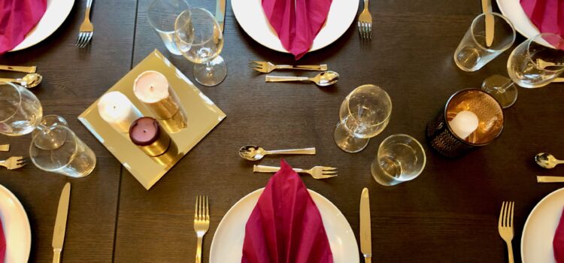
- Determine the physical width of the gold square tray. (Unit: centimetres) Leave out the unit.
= 18.8
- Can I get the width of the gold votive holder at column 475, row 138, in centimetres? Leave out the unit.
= 9.6
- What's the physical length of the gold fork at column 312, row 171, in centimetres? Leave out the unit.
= 14.1
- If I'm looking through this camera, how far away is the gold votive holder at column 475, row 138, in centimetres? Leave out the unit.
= 69.9
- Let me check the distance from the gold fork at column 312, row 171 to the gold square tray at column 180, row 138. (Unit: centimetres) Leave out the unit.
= 23.5
